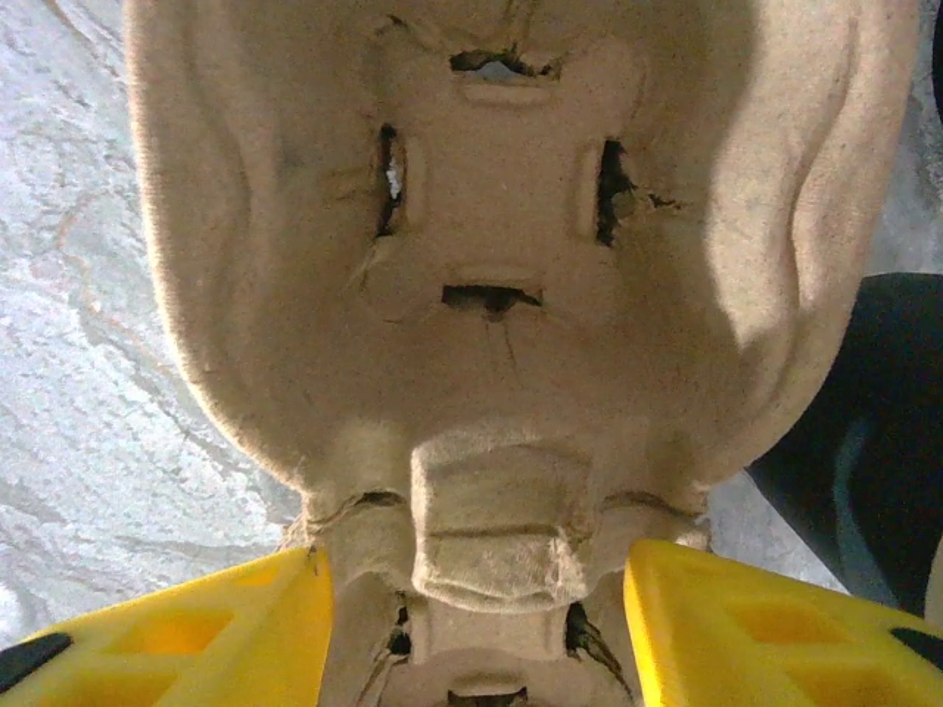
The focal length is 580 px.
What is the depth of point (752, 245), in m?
0.091
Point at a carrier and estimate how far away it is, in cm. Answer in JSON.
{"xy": [494, 221], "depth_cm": 12.2}
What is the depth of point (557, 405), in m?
0.102
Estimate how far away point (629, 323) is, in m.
0.119
